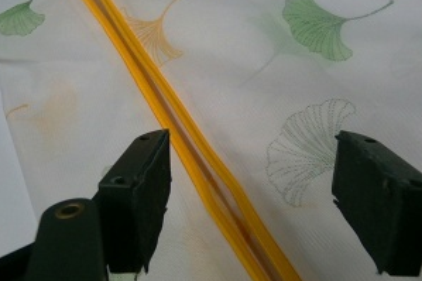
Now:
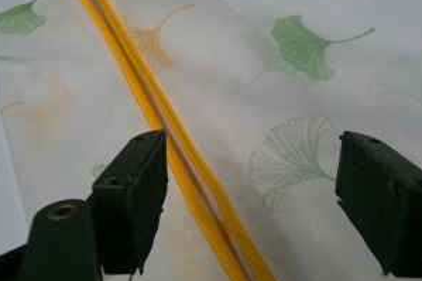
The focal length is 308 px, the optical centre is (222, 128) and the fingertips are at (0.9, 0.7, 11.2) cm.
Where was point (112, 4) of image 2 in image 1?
out of view
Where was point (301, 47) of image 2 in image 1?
[314, 27]
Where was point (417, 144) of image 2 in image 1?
out of view
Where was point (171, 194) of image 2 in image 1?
[185, 192]
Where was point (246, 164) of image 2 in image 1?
[263, 157]
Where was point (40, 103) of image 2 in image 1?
[45, 105]
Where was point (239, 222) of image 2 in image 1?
[259, 220]
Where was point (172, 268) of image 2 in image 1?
[192, 271]
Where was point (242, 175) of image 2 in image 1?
[259, 169]
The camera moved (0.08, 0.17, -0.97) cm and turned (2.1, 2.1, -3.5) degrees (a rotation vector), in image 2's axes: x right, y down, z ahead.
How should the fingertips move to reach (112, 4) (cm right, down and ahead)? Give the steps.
Same point in image 1: out of view, so can't triangulate
Estimated depth: about 21.3 cm
Right of the camera = (x - centre x) * depth / focal length = (112 - 222) * 21.3 / 308 = -7.6 cm
Down from the camera = (y - centre y) * depth / focal length = (4 - 128) * 21.3 / 308 = -8.6 cm
From the fingertips = (right, down, depth) - fingertips = (-7.6, -8.6, 21.3) - (0.9, 0.7, 11.2) = (-8.5, -9.3, 10.1) cm
Between the fingers? no
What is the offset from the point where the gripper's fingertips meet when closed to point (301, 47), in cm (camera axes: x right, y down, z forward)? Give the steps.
Same point in image 1: (314, 27)
Lens distortion: small
Corrected for the turn = (314, 27) rotated by (-2.1, -2.1, 3.5) degrees = (306, 46)
Parallax in x = 306 - 301 = 5 px, too small to triangulate
Estimated depth: about 18.3 cm
Right of the camera = (x - centre x) * depth / focal length = (301 - 222) * 18.3 / 308 = 4.7 cm
Down from the camera = (y - centre y) * depth / focal length = (47 - 128) * 18.3 / 308 = -4.8 cm
From the fingertips = (right, down, depth) - fingertips = (4.7, -4.8, 18.3) - (0.9, 0.7, 11.2) = (3.8, -5.5, 7.1) cm
Between the fingers? no
